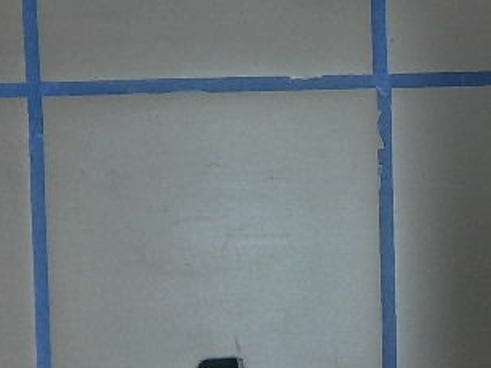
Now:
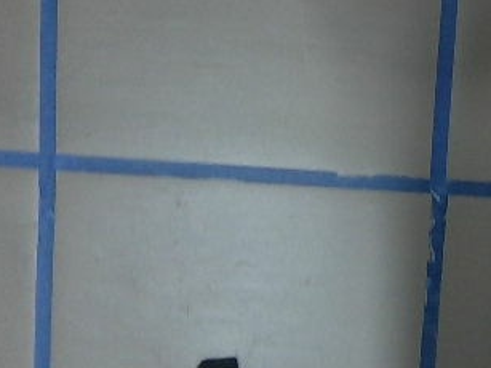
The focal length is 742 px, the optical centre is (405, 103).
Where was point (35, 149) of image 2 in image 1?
[23, 79]
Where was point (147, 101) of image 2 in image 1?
[117, 28]
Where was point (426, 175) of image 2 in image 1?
[369, 71]
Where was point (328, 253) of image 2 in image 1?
[288, 151]
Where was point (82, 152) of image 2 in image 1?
[63, 79]
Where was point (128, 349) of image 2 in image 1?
[116, 255]
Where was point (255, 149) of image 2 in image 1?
[214, 62]
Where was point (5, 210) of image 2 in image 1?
[0, 136]
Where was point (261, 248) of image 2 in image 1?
[227, 152]
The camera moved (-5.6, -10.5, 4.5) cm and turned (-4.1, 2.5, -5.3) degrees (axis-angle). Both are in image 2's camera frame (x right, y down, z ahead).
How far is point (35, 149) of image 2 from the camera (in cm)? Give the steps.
In image 1: (23, 79)
Lens distortion: small
With the camera's turn undone = (23, 79) rotated by (4.1, -2.5, 5.3) degrees = (-15, -13)
Parallax in y = -13 − 149 = -162 px
Pixels from centre = -13 − 103 = -116 px
Depth = (focal length × move down − pixels from centre × move ahead) ÷ parallax = (742 × (-10.5) − (-116) × 4.5) ÷ (-162) = (-7791 − (-522)) ÷ (-162) = -7269 ÷ (-162) = 44.9 cm
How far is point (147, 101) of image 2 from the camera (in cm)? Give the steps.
In image 1: (117, 28)
Lens distortion: small
With the camera's turn undone = (117, 28) rotated by (4.1, -2.5, 5.3) degrees = (87, -57)
Parallax in y = -57 − 101 = -158 px
Pixels from centre = -57 − 103 = -160 px
Depth = (focal length × move down − pixels from centre × move ahead) ÷ parallax = (742 × (-10.5) − (-160) × 4.5) ÷ (-158) = (-7791 − (-720)) ÷ (-158) = -7071 ÷ (-158) = 44.8 cm
